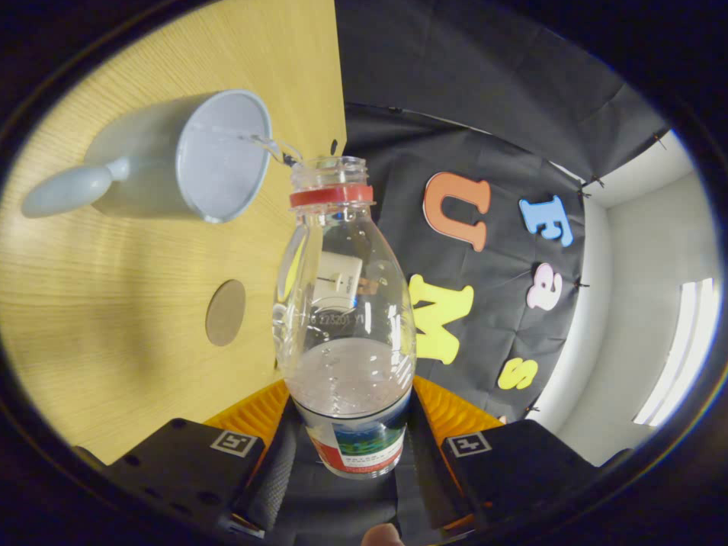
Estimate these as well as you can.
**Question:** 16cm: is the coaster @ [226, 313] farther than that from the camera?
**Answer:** yep

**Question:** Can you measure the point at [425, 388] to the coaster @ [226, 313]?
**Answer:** about 33.6cm

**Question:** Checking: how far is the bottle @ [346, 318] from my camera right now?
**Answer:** about 8.7cm

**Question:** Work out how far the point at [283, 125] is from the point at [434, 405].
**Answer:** about 52.2cm

